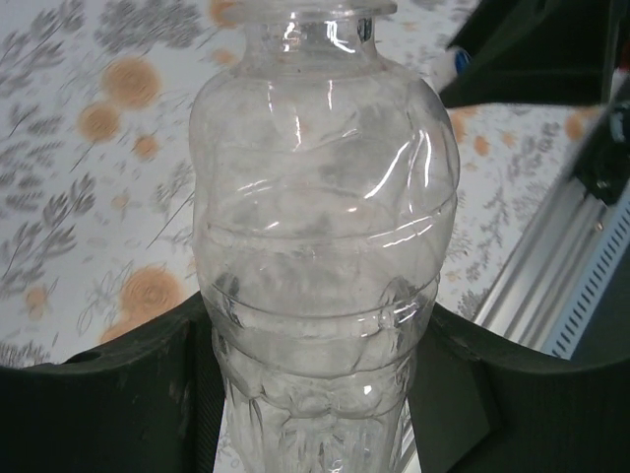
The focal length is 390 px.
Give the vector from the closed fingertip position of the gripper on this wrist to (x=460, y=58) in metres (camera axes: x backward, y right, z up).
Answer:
(-0.070, 0.084, 0.121)

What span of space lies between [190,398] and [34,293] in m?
0.249

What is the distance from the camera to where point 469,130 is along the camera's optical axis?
0.410 m

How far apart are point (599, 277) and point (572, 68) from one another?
0.373 meters

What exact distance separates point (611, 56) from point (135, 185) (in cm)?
30.7

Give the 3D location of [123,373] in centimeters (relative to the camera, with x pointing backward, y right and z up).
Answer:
(-6.5, -3.2, -2.3)

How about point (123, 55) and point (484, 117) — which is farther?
point (484, 117)

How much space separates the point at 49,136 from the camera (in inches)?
11.36

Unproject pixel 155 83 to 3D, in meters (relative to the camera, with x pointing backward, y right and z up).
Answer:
(-0.315, -0.129, 0.127)

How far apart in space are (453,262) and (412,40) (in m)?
0.233

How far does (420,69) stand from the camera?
39.8cm

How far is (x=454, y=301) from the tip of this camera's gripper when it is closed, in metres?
0.281

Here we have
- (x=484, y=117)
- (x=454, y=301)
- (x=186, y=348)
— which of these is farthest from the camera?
(x=484, y=117)

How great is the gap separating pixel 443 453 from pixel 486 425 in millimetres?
30

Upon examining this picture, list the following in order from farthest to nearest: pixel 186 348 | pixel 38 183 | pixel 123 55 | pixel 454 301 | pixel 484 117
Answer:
pixel 484 117 → pixel 454 301 → pixel 123 55 → pixel 38 183 → pixel 186 348

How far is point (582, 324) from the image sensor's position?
1.440 feet

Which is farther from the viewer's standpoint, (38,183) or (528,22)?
(38,183)

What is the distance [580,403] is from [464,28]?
0.229m

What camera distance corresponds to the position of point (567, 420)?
0.049 m

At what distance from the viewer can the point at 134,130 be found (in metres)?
0.307

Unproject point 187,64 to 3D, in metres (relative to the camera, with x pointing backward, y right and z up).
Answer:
(-0.324, -0.105, 0.146)

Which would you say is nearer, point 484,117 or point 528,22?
point 528,22

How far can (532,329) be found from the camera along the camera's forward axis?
416 mm

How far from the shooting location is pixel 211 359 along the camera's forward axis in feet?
0.371

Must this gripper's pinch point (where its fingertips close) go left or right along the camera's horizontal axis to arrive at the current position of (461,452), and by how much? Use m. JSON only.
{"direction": "right", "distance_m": 0.029}

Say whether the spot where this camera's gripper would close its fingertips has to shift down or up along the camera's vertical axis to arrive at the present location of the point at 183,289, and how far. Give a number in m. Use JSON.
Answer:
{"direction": "down", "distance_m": 0.023}

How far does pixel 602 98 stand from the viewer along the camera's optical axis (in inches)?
7.23
